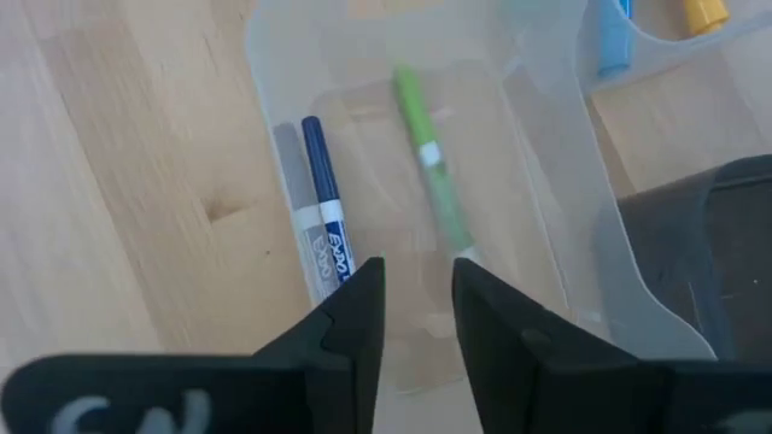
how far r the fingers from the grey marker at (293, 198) 0.134 meters
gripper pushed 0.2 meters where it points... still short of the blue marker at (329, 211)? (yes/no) no
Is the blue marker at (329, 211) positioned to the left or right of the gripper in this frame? left
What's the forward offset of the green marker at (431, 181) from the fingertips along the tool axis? 0.127 meters
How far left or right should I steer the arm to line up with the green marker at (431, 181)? right: 0.017 meters
